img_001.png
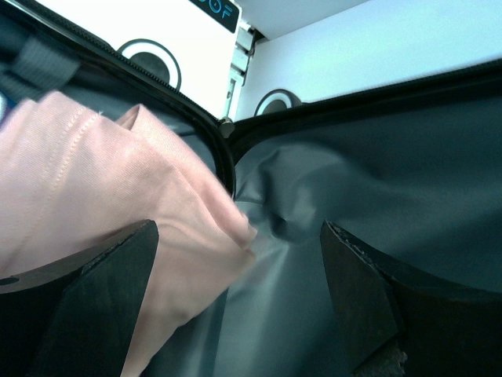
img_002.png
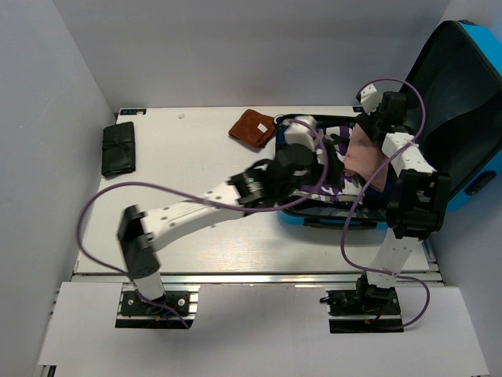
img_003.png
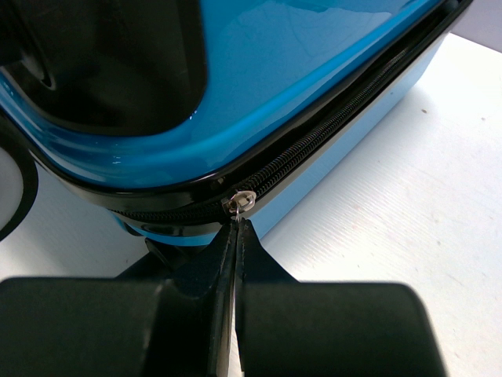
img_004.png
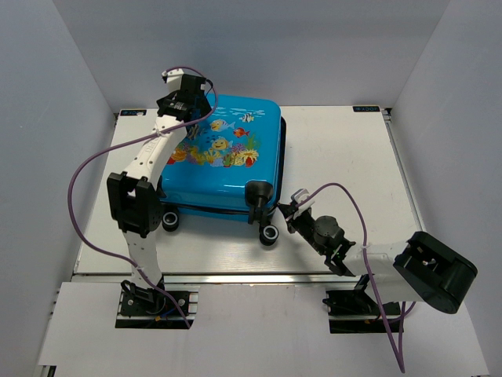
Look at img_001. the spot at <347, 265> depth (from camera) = 11 cm
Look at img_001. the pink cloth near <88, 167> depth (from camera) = 13 cm
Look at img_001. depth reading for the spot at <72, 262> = 9 cm
